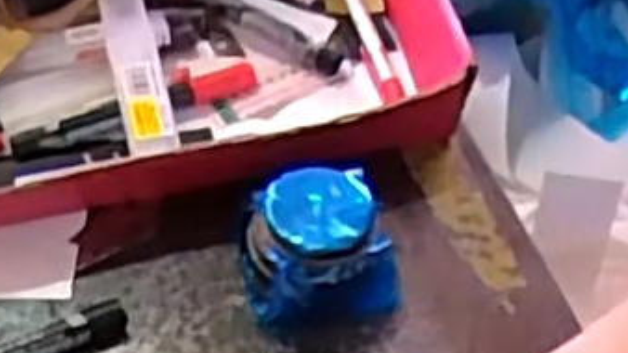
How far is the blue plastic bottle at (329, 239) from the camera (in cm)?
56.9
